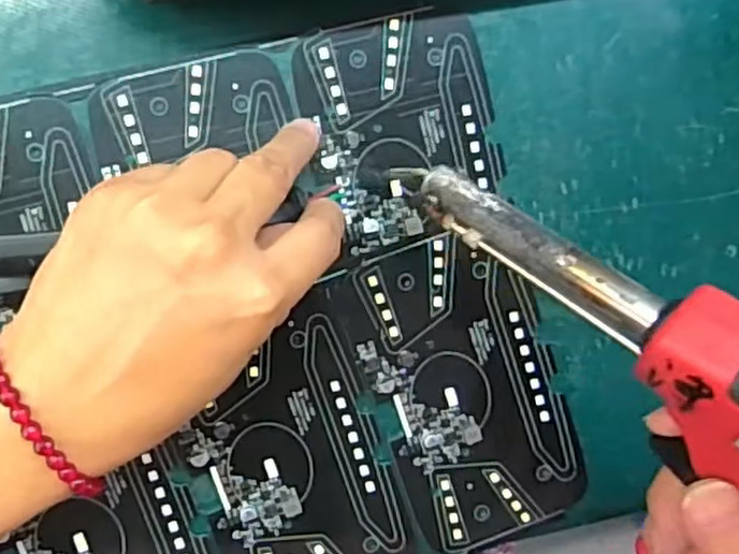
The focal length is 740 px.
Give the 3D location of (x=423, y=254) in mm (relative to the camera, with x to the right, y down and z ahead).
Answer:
(21, -9, 305)

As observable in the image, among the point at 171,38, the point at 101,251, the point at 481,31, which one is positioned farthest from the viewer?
the point at 481,31

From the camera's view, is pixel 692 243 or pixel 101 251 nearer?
pixel 101 251

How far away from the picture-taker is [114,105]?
27.3 centimetres

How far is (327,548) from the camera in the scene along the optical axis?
0.992 ft

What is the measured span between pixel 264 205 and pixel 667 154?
0.607 feet

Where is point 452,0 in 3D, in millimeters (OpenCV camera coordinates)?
(32, -110, 303)

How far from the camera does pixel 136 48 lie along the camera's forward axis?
27.5cm

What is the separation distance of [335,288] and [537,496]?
127 mm

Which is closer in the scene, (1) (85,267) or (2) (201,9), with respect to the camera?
(1) (85,267)

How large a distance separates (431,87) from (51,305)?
17.2 cm

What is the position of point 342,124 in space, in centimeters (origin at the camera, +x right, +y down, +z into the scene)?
(-1.1, -6.0, 29.5)

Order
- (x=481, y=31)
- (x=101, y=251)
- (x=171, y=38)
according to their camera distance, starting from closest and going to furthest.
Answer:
1. (x=101, y=251)
2. (x=171, y=38)
3. (x=481, y=31)

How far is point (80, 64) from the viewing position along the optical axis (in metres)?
0.269

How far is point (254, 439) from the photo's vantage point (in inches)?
11.52

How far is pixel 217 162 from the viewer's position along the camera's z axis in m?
0.241

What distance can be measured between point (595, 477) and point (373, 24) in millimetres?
211

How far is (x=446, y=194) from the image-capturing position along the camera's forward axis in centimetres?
25.4

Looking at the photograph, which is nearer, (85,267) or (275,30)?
(85,267)

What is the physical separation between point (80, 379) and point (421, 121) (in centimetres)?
16.9

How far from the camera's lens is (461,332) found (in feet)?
1.024

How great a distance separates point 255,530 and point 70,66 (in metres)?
0.196

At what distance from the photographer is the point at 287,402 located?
0.968 ft
